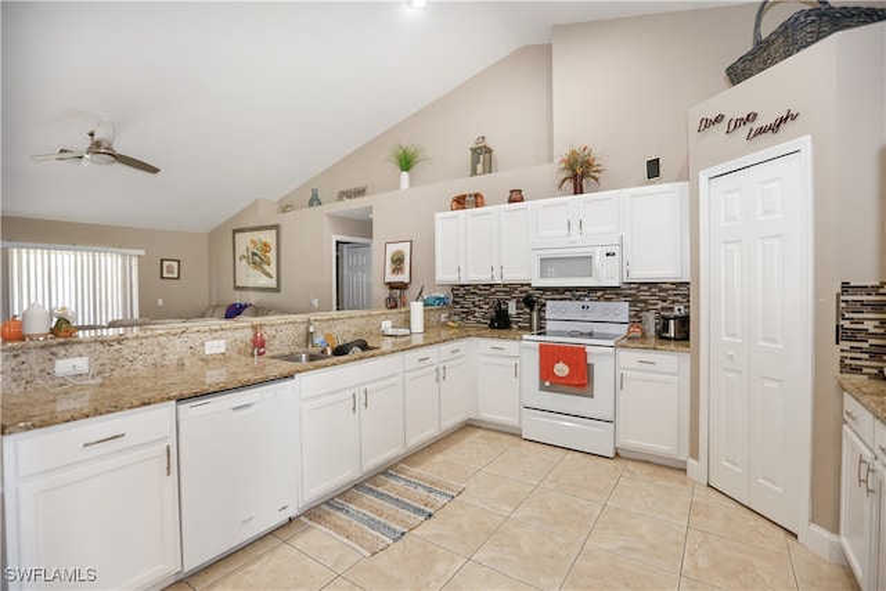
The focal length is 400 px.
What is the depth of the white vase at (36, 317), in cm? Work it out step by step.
Edge pixels: (36, 302), (36, 337)
Real span ≈ 17.6 cm
Span in the image = 337 − 302 = 35 px
Distance from the camera = focal length × real span / span in the image = 400 × 17.6 / 35 = 201.1 cm
